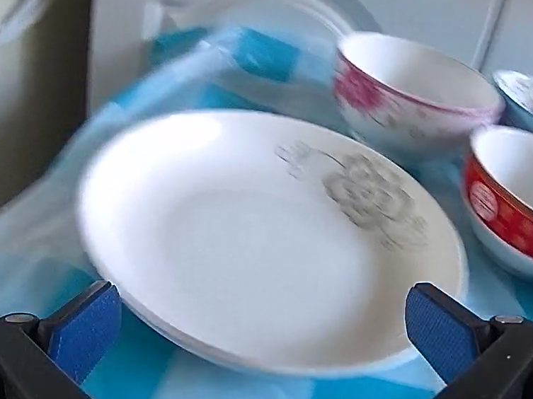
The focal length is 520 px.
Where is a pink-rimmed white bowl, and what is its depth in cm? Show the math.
Pixel: (410, 102)
Edge pixels: (337, 65), (471, 132)
Size in pixels = sqrt((471 - 337)^2 + (132 - 65)^2) = 150 px
Actual size: about 9.5 cm
Distance = focal length * actual size / size in pixels = 520 * 9.5 / 150 = 32.9 cm
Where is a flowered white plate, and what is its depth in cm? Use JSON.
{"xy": [268, 243], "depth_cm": 24.6}
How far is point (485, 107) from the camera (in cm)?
34.9
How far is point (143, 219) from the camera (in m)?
0.229
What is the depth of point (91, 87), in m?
0.542
